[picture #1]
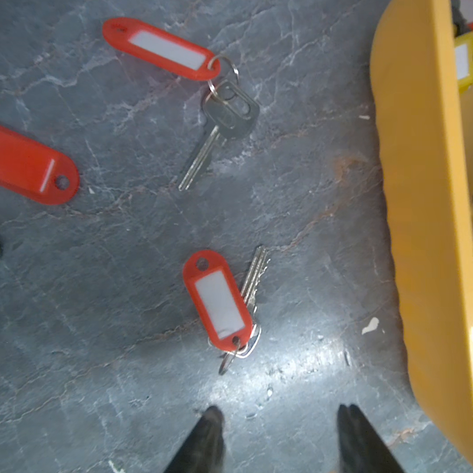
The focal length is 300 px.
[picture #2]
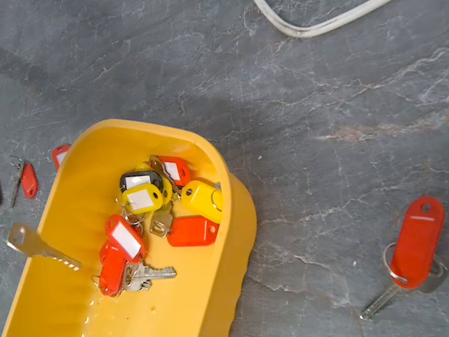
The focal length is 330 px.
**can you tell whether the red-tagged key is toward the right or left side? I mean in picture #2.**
left

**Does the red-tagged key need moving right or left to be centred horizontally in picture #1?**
right

